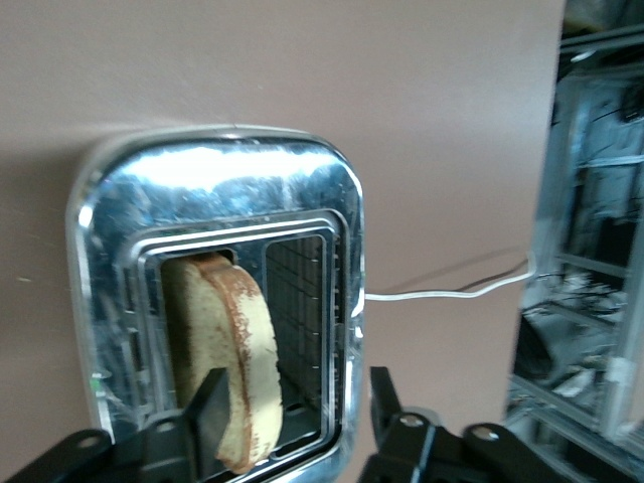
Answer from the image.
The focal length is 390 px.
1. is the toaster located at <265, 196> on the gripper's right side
No.
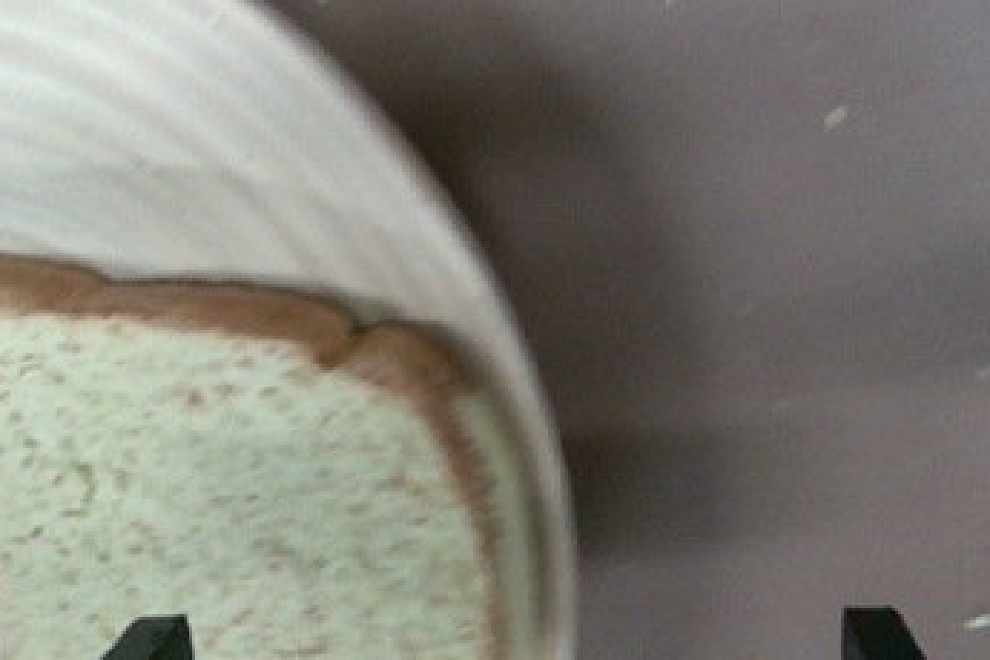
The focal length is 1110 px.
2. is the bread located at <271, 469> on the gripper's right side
No.
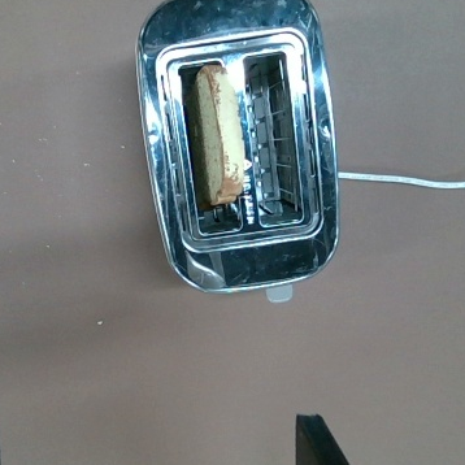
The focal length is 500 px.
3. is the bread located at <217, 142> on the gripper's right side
Yes.
